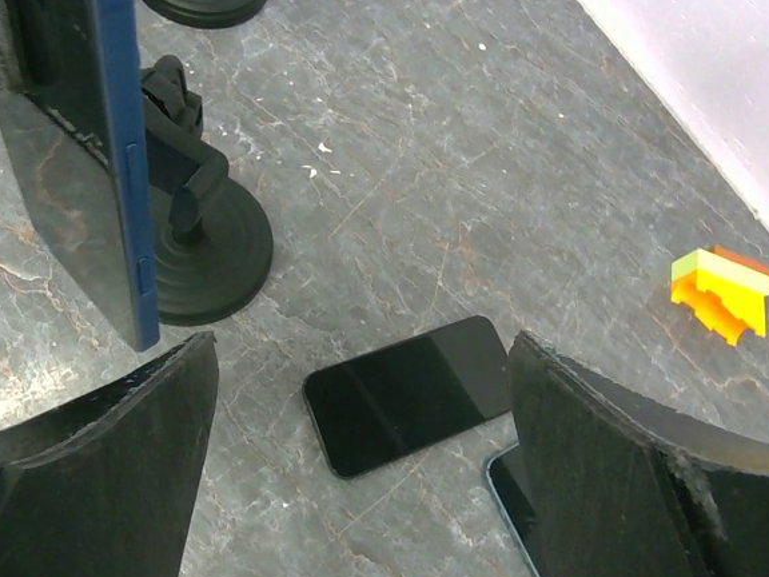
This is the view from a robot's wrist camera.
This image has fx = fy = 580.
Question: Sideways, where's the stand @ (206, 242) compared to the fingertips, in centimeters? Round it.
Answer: Left by 11 cm.

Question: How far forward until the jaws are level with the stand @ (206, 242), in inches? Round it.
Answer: 7 in.

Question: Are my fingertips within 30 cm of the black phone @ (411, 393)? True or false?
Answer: True.

